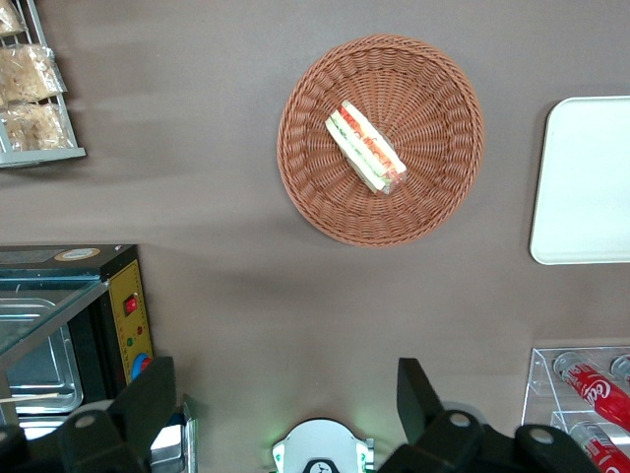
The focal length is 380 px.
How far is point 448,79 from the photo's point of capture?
1.733ft

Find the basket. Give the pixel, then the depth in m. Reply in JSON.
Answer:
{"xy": [432, 182], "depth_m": 0.596}

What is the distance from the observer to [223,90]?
1.874 ft

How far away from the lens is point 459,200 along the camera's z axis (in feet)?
1.867

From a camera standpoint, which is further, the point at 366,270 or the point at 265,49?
the point at 366,270

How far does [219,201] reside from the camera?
62.1 centimetres

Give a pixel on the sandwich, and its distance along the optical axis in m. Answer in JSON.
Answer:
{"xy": [366, 147], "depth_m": 0.509}

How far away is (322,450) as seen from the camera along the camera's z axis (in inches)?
26.23

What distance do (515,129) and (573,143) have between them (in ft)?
0.313

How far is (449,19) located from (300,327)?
0.541 meters

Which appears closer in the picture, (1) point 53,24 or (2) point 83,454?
(2) point 83,454

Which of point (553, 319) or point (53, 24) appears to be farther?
point (553, 319)

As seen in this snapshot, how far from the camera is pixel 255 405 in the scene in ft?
2.416

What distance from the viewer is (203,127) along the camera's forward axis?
0.587m

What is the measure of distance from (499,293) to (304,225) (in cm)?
36.2

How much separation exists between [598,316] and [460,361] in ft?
0.840

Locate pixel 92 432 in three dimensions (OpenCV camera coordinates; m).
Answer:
(-0.059, 0.050, 0.100)

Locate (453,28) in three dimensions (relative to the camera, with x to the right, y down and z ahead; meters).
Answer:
(0.196, -0.308, 0.548)

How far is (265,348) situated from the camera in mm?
699
